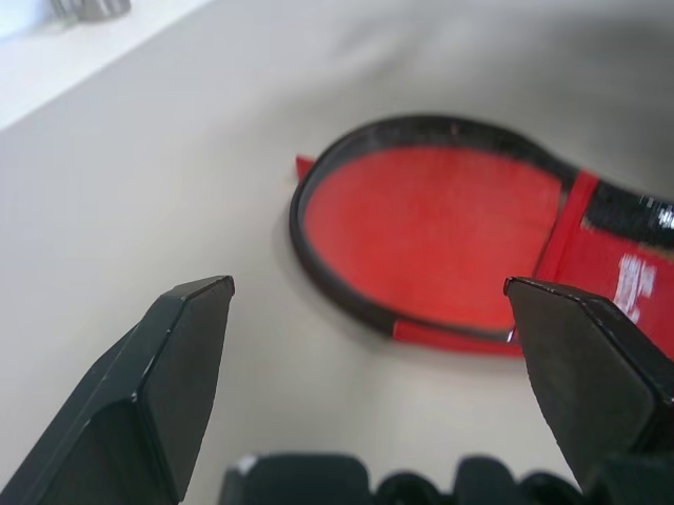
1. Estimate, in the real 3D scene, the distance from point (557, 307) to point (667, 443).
approx. 3.0 cm
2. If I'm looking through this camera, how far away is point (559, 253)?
approx. 20.9 cm
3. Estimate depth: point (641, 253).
approx. 20.9 cm
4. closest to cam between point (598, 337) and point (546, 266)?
point (598, 337)
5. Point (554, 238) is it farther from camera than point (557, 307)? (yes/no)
yes
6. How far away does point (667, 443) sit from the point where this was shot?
approx. 5.8 cm
